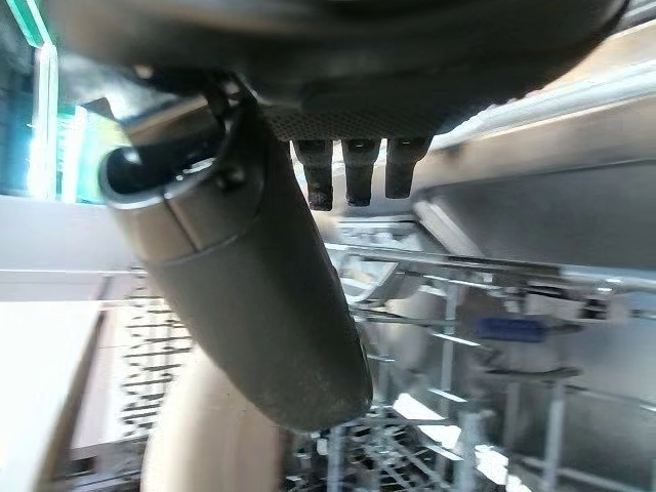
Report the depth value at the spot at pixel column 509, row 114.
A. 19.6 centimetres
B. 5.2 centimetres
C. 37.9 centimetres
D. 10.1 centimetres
A
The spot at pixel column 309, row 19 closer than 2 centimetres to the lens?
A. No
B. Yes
A
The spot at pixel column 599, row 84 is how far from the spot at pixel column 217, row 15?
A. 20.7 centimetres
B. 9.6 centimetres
A
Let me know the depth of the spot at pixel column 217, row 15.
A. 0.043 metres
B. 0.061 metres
A
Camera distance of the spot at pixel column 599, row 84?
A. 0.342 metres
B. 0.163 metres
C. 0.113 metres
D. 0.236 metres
B
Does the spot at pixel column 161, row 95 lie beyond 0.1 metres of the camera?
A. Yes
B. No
B
